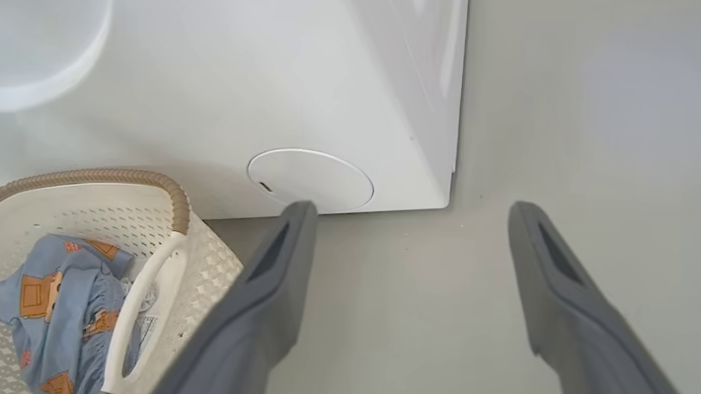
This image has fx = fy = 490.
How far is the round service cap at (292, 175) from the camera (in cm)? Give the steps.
True span ≈ 10.8 cm
Opposite edges: (248, 164), (373, 195)
Span in the image = √((373 − 248)² + (195 − 164)²) = 129 px
Depth = focal length × true span ÷ span in the image = 490 × 10.8 ÷ 129 = 41.0 cm
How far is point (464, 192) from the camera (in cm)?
46.3
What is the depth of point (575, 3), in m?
0.561
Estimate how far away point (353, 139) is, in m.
0.358
